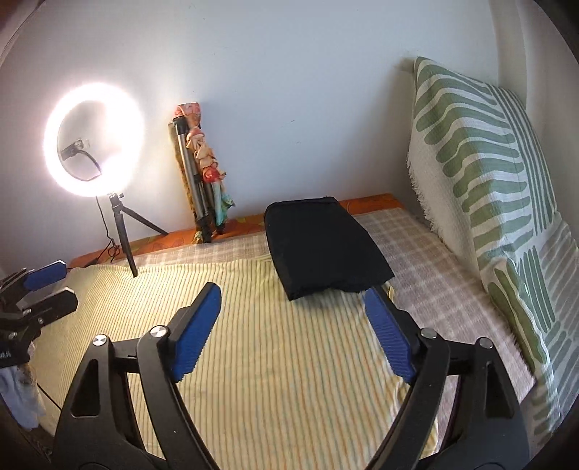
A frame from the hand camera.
The camera's distance to the surface at (275, 391) comes out to 24.1 centimeters.
Of the pair the surface at (402, 329) and the surface at (270, 146), the one farther out is the surface at (270, 146).
Measured from the camera, the surface at (324, 212) is 47.5 centimeters away.
The surface at (136, 177) lies at roughly 46.4 centimeters from the camera.
